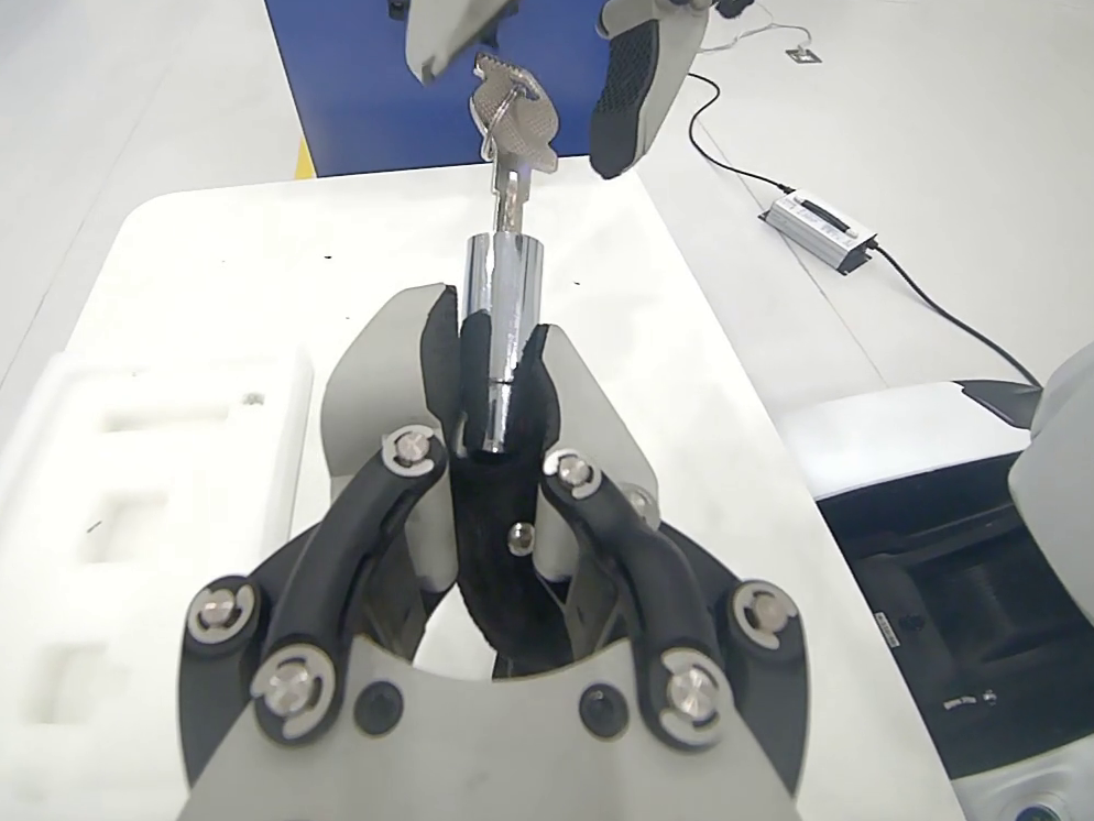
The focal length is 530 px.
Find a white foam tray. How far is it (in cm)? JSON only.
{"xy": [133, 484], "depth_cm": 35.5}
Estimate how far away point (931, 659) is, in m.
0.586
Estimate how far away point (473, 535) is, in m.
0.107
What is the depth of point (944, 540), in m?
0.645
